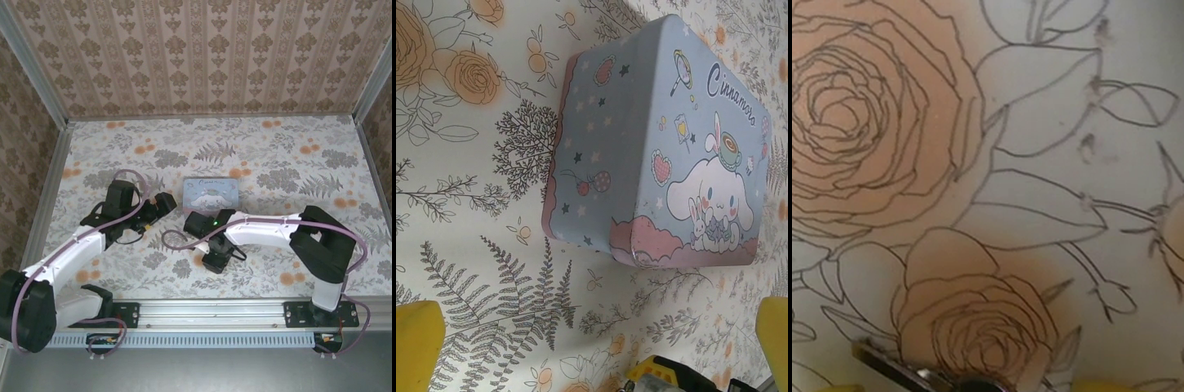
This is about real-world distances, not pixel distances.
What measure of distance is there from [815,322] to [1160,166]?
58 millimetres

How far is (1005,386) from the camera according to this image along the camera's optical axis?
93 mm

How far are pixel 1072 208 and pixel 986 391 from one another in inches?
1.40

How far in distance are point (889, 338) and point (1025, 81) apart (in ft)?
0.151

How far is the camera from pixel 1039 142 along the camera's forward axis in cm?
7.6

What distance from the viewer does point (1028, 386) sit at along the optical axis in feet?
0.305

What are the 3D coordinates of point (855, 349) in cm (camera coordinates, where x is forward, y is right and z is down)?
(8.9, -2.2, 2.5)

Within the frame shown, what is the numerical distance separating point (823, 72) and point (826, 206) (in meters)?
0.020

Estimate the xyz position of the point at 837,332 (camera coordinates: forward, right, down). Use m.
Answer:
(0.088, -0.024, 0.022)

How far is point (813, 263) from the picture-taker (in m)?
0.083

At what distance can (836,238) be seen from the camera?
0.081m

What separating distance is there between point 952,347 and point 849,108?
42 mm

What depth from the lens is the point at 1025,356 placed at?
0.090 metres

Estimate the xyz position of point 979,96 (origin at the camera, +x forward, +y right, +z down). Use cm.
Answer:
(7.3, -0.1, -1.3)

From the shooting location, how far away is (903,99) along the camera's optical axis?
0.073 meters

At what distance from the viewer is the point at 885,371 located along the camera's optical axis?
91 millimetres

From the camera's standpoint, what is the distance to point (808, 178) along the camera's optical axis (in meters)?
0.077
